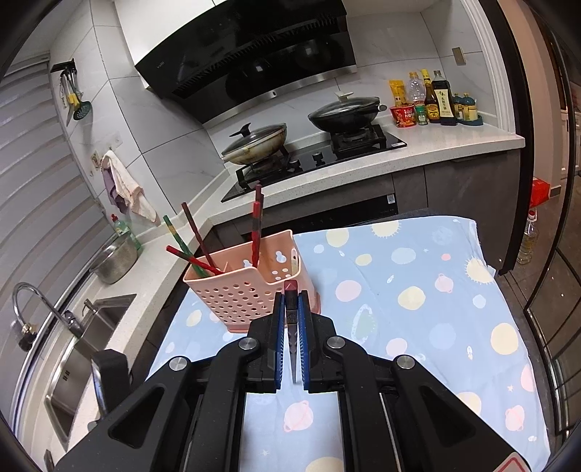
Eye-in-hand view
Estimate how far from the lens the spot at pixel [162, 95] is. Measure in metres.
0.749 metres.
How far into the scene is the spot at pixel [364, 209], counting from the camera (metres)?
Estimated at 0.744 metres.
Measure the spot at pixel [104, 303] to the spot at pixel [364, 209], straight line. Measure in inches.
They're about 41.3 inches apart.
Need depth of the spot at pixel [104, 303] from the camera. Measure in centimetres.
Approximately 62.8 centimetres.
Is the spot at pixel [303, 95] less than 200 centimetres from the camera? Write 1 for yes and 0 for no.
1
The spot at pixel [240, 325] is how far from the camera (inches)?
The spot at pixel [240, 325] sits about 15.1 inches away.
